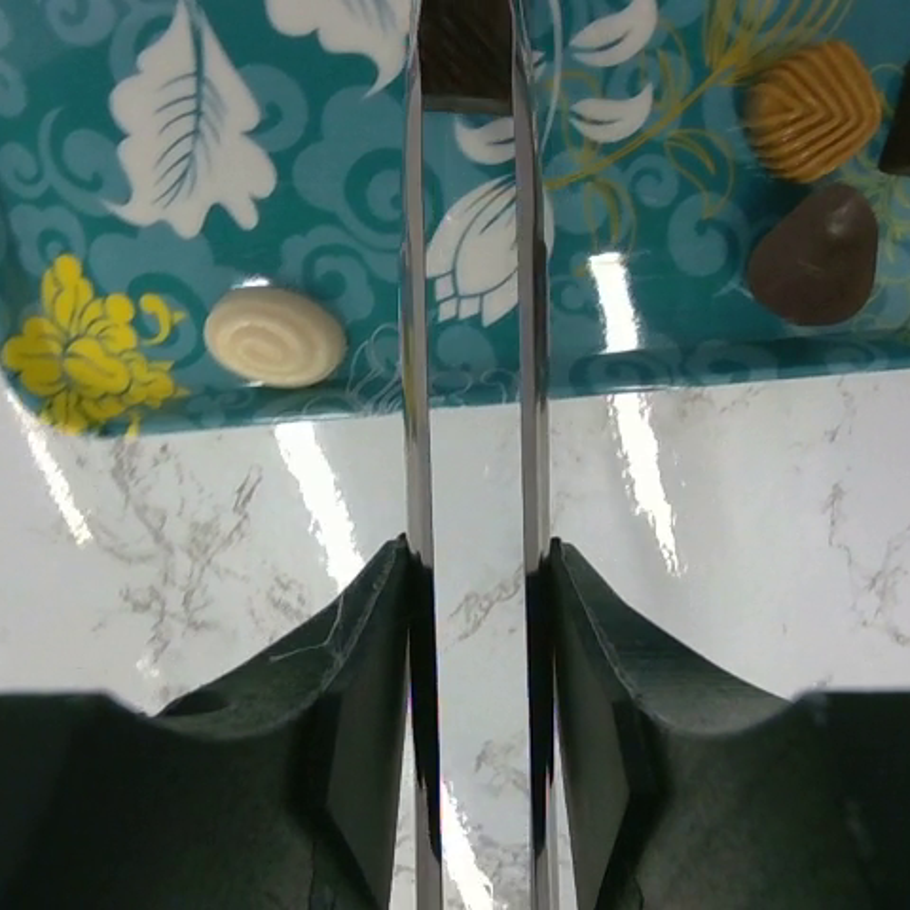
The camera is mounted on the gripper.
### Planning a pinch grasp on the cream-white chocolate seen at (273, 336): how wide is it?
0.037 meters

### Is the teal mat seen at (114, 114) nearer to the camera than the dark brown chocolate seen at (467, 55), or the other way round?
It looks like the dark brown chocolate is nearer.

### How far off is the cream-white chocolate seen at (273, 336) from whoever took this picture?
0.203 meters, roughly.

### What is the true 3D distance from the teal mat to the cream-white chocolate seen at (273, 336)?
Somewhere around 0.070 meters.

